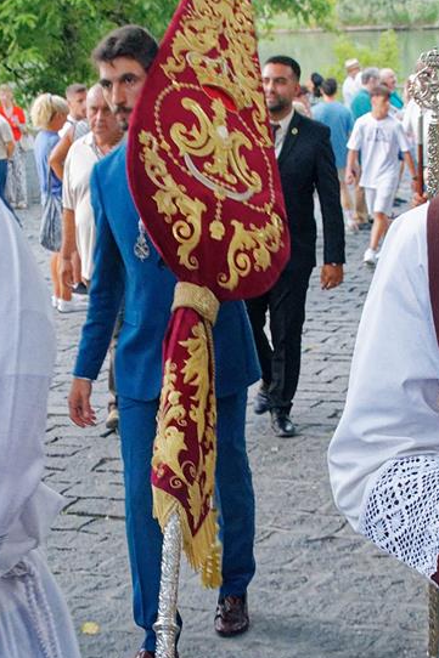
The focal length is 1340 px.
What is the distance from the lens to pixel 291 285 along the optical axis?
290 inches

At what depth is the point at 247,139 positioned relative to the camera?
372 cm

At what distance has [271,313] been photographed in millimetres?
7423

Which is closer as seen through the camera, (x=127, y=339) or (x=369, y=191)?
(x=127, y=339)

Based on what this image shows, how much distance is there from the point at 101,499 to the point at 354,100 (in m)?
12.1

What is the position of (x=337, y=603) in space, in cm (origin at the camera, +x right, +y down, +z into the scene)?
(43, 100, 489)

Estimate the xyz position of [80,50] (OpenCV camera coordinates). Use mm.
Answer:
(-2558, -5151, 24570)

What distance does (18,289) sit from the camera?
1967mm

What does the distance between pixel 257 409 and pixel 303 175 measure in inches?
53.4

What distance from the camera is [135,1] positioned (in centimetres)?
2250

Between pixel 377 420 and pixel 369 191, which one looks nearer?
pixel 377 420

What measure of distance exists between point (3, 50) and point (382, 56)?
8482 mm

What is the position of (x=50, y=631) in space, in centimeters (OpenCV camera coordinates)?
(-28, 50, 219)

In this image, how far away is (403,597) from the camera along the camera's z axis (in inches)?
195

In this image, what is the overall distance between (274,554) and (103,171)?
1.82 metres

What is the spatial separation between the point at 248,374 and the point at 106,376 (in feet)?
14.6

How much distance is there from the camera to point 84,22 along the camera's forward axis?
2386 centimetres

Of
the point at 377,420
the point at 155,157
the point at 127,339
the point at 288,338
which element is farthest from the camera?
the point at 288,338

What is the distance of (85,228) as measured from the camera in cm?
824

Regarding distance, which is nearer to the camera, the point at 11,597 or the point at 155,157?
the point at 11,597

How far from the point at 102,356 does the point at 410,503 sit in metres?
2.71

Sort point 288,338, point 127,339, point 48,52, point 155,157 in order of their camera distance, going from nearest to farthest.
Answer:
1. point 155,157
2. point 127,339
3. point 288,338
4. point 48,52

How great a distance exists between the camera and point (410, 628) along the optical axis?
15.4ft
